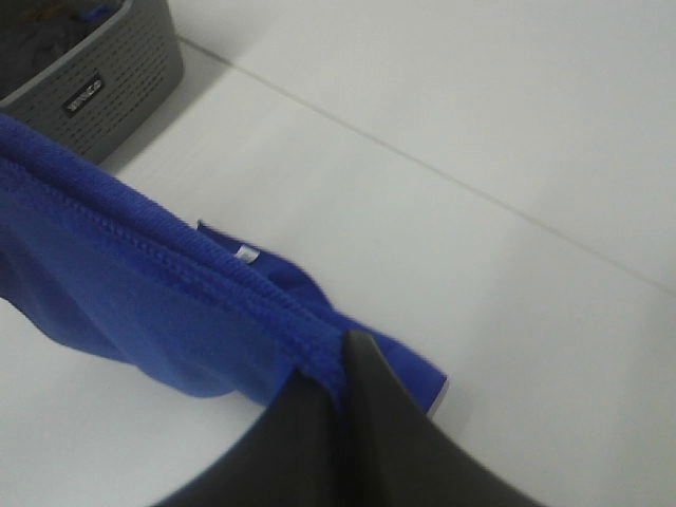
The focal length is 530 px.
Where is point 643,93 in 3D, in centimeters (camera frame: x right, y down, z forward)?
(41.5, -19.2, 72.5)

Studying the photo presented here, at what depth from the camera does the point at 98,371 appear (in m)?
0.55

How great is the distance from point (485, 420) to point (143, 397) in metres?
0.34

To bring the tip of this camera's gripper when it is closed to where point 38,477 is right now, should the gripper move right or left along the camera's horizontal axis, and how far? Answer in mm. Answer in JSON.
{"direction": "left", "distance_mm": 279}

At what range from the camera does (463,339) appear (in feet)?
1.83

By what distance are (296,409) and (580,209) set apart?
629 mm

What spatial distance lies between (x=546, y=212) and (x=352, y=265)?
243 millimetres

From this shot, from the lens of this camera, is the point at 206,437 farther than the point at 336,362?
Yes

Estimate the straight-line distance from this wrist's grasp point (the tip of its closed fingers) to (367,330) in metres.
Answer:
0.45

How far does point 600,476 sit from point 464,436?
127 mm

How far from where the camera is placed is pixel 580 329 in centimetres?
56.3

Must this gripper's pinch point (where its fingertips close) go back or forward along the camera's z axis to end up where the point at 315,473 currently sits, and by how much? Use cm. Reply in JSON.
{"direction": "back", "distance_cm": 5.4}

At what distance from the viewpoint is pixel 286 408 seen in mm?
85

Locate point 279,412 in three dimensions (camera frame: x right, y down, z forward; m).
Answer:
(-0.009, 0.028, 0.083)

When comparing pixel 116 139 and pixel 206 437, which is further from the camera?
pixel 116 139

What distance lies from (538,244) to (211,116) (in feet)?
1.48

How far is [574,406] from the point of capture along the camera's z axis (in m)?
0.53

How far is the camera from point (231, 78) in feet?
2.48

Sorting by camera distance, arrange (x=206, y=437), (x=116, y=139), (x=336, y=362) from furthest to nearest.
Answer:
(x=116, y=139) → (x=206, y=437) → (x=336, y=362)

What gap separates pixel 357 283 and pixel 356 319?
0.04 m

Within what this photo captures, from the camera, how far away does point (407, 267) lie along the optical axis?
1.970 feet

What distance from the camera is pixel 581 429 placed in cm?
51.6

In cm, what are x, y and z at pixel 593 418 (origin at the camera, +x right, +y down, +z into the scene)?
(24.8, 17.9, 52.0)

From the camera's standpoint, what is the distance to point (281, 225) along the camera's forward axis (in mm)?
630

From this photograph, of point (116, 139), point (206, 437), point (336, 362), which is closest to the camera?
point (336, 362)

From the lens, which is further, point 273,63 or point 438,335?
point 273,63

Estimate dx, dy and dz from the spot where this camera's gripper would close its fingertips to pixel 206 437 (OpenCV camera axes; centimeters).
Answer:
(-12.7, 16.3, 39.0)
